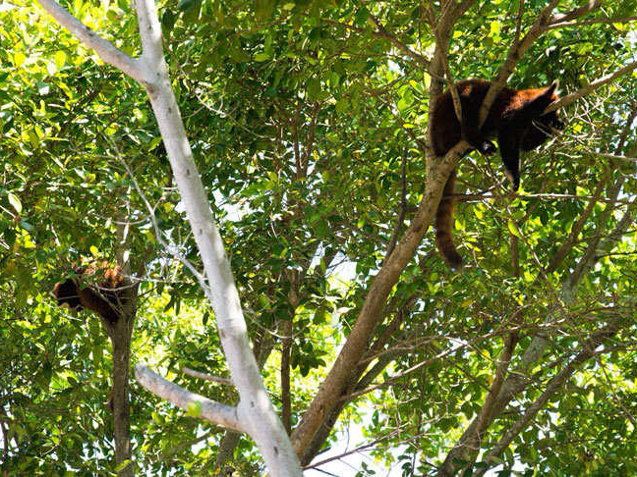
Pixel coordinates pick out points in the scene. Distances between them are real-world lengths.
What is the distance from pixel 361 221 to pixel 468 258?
1.27m

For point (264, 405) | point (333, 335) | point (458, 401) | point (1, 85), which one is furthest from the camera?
point (458, 401)

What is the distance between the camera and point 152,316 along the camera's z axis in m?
15.8

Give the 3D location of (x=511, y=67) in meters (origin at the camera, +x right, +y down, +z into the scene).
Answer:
(0.92, -0.82, 6.78)

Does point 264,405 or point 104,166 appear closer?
point 264,405

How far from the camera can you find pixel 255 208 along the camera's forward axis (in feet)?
32.8

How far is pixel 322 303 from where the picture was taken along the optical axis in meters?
9.02

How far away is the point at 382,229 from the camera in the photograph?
10.00 metres

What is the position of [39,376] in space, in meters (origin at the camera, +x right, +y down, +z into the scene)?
(-2.25, 1.12, 11.54)

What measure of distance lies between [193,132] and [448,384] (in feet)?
9.13

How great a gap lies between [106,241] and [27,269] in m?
0.91

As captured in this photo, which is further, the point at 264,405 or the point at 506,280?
the point at 506,280

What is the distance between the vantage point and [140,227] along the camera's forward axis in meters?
9.63

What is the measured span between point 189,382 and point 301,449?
3712 millimetres

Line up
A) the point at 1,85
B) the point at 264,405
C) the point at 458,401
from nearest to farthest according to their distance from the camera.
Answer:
1. the point at 264,405
2. the point at 1,85
3. the point at 458,401

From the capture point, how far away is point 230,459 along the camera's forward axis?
1135 cm

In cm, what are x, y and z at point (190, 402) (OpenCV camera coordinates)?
(-42, 53, 462)

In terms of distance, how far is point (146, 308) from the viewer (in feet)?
50.7

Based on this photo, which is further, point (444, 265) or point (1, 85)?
point (444, 265)

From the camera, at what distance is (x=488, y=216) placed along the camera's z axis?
34.8ft

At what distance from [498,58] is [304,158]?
5.54 feet

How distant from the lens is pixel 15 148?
28.0ft

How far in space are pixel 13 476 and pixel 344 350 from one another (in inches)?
167
